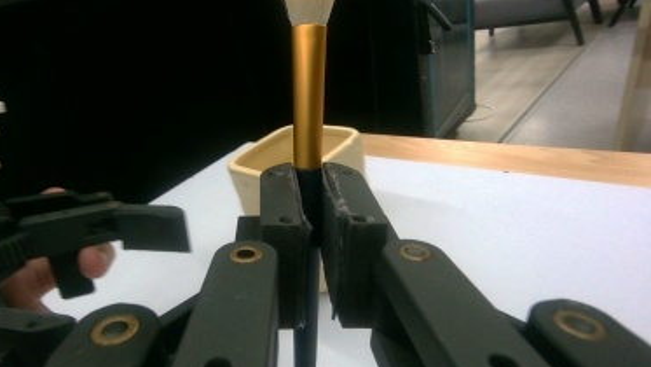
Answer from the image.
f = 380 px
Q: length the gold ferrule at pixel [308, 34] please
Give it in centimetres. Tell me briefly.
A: The object referred to as the gold ferrule at pixel [308, 34] is roughly 3.3 centimetres long.
